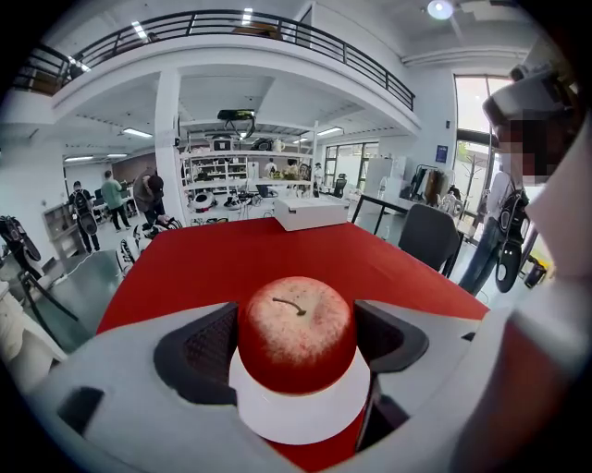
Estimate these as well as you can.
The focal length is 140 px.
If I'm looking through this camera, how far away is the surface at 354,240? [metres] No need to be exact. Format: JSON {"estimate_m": 0.40}
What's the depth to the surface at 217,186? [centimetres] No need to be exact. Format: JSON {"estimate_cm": 173}
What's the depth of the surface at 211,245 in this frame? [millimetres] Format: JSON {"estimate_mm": 333}
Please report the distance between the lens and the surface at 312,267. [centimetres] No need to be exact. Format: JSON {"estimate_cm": 28}
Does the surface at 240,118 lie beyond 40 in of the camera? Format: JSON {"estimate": true}
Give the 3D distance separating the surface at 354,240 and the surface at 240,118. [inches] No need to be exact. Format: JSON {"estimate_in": 79}
